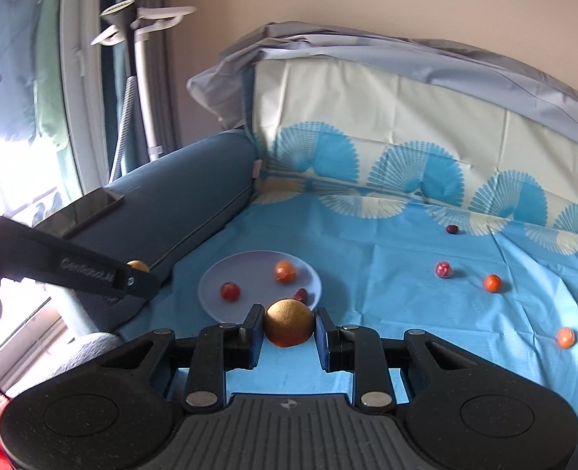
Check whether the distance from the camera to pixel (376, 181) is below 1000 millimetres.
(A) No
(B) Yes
B
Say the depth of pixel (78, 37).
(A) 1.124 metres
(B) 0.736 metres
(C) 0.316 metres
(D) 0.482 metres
B
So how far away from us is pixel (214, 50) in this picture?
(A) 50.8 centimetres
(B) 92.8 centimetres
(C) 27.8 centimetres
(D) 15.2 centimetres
B
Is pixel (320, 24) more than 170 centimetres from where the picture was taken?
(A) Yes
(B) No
B
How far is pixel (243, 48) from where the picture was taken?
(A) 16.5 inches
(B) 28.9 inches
B
